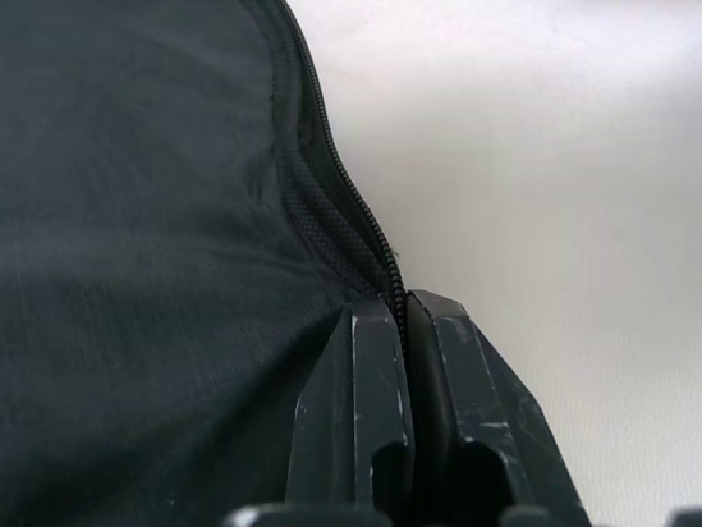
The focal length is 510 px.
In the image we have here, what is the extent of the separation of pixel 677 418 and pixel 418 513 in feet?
0.228

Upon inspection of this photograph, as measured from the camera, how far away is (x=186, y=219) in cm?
11.3

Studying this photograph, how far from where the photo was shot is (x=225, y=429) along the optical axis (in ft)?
0.289

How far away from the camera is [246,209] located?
114 mm

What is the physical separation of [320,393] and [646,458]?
74 mm

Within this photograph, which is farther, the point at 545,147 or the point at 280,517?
the point at 545,147

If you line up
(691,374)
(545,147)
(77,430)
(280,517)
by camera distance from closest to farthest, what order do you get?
(280,517) → (77,430) → (691,374) → (545,147)

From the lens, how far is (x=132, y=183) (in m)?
0.121

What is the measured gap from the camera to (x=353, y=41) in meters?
0.184

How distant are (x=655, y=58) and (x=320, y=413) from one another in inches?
7.44

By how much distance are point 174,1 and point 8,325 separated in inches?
4.71

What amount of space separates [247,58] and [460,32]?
0.089 metres

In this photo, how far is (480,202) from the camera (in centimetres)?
13.5

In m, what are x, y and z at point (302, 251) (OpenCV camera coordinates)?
(-0.010, -0.003, 0.107)

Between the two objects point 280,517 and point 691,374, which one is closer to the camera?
point 280,517

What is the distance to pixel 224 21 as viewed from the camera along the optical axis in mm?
159

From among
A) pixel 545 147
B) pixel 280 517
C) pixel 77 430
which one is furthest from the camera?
pixel 545 147

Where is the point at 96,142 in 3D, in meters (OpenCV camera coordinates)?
(-0.066, -0.032, 0.131)

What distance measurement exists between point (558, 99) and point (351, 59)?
2.83 inches

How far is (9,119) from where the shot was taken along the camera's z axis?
0.453 feet

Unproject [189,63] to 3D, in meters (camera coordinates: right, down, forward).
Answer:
(-0.047, -0.059, 0.148)

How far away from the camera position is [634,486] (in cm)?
9.5

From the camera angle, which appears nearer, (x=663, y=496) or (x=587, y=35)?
(x=663, y=496)
